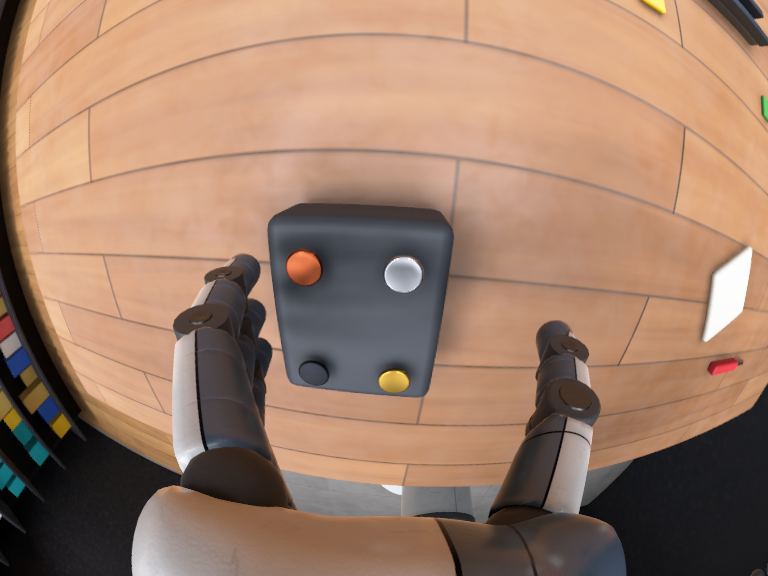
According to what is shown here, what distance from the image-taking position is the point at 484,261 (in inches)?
7.70

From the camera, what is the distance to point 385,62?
0.14 meters

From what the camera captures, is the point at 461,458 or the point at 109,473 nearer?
the point at 461,458

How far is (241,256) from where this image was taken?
119 mm

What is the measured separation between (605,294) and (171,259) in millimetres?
372

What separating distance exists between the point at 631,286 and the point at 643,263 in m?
0.02

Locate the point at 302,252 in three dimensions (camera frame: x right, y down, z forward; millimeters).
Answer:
(-40, -17, 140)

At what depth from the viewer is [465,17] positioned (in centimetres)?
12.5

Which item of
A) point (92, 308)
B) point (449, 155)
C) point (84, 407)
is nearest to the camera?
point (449, 155)

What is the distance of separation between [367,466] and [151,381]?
30.0 cm

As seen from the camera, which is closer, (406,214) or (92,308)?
(406,214)

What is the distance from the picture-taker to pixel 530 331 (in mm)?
217

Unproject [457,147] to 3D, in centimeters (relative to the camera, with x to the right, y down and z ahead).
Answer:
(4.6, -8.7, 16.5)

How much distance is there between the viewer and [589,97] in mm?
138

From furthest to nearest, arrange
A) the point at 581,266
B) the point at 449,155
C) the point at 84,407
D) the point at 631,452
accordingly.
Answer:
1. the point at 84,407
2. the point at 631,452
3. the point at 581,266
4. the point at 449,155

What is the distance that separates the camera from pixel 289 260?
5.58 inches

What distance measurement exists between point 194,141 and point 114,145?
10.8cm

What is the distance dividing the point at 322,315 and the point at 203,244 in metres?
0.13

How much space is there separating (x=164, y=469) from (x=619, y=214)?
153.58 inches

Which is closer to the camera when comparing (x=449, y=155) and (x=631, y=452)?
(x=449, y=155)

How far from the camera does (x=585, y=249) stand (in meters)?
0.18

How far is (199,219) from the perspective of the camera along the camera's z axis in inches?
7.65

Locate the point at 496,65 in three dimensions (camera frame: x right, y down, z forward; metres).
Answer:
(0.070, -0.139, 0.139)
